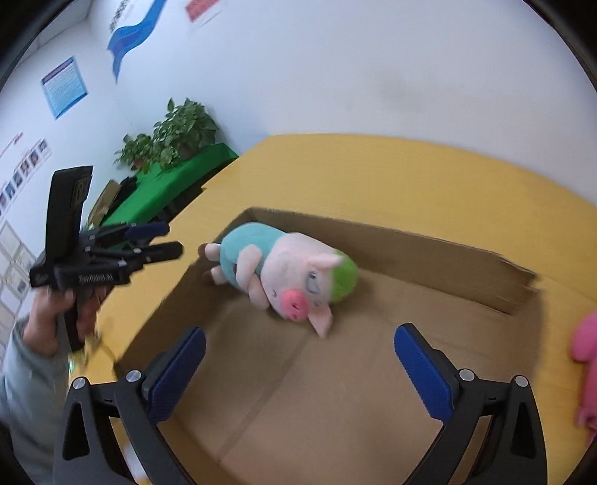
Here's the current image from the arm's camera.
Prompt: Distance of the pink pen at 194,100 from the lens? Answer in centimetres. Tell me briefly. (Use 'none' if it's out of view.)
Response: none

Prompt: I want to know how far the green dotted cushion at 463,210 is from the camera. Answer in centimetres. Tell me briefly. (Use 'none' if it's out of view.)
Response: none

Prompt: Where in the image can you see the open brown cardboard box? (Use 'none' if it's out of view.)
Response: 428,243

